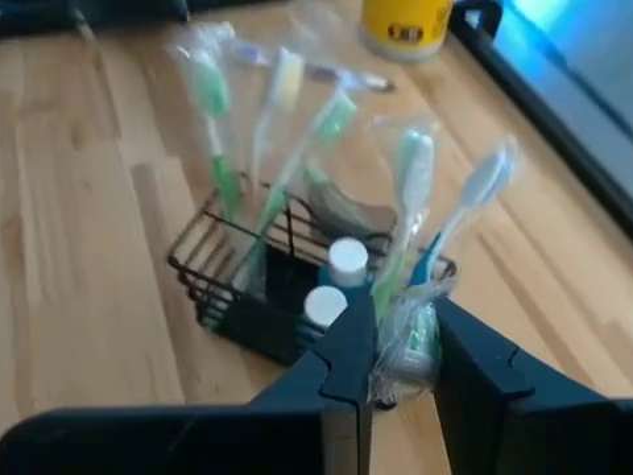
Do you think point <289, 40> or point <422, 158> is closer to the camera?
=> Point <422, 158>
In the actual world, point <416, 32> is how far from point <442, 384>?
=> 0.467 m
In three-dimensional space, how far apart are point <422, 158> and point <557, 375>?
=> 0.115 m
